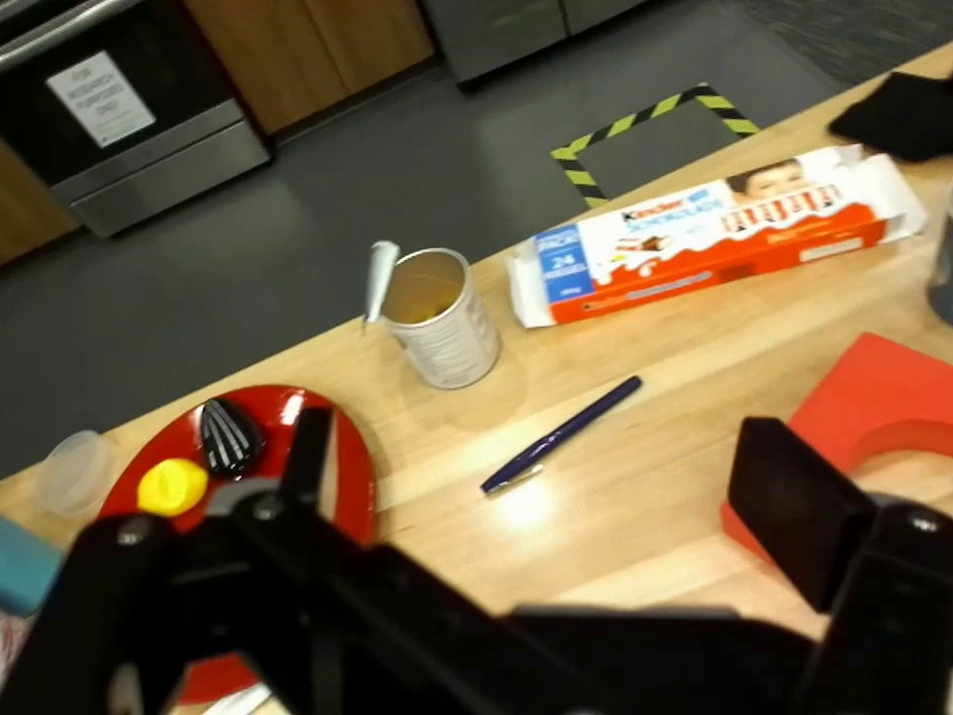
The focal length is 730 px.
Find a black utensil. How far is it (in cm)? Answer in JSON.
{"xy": [231, 438], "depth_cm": 62.0}
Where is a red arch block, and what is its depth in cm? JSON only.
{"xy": [879, 391], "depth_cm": 43.7}
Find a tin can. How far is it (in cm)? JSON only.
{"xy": [454, 339], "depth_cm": 54.9}
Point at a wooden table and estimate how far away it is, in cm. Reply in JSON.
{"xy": [682, 367], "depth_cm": 54.3}
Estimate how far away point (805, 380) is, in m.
0.500
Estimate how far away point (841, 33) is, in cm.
219.1
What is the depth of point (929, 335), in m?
0.483
